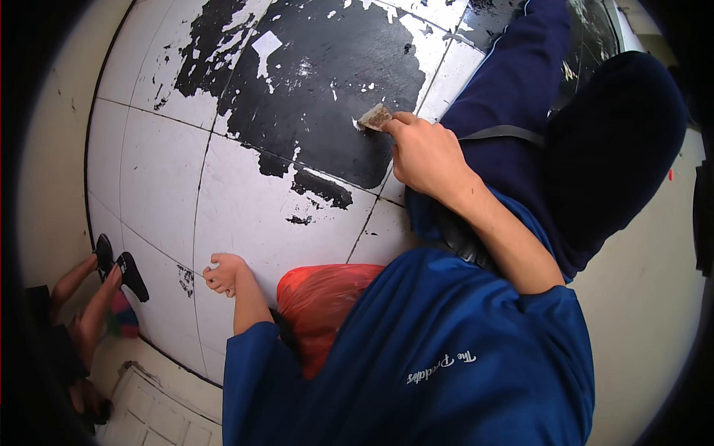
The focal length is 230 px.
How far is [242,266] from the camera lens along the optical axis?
478 mm

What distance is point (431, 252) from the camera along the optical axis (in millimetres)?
290

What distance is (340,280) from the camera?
16.73 inches

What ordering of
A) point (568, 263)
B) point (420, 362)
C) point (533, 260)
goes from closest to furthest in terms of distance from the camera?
point (420, 362) < point (533, 260) < point (568, 263)

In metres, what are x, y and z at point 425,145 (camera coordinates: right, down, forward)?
(0.066, -0.080, 0.234)

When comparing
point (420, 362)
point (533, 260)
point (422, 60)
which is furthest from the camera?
point (422, 60)

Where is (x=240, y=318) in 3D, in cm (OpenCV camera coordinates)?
(-21.8, 17.3, 32.6)

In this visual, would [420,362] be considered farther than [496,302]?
No

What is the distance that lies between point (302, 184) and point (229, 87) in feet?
0.94

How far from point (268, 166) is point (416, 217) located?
309 mm

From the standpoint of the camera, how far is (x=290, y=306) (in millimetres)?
418

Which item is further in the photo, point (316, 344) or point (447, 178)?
point (316, 344)

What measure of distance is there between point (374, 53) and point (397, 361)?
48.2 centimetres

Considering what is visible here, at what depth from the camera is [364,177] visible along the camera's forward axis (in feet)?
1.48

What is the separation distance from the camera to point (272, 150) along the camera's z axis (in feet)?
1.38

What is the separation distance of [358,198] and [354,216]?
0.04 metres

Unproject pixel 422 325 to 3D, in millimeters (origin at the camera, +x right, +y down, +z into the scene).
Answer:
(53, 99, 192)

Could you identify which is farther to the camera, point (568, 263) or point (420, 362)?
point (568, 263)

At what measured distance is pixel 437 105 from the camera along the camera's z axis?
0.40 metres

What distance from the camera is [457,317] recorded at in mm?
204

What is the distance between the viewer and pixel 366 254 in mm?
510

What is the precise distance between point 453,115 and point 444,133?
15.3 cm

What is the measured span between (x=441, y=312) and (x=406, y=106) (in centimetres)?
37.2
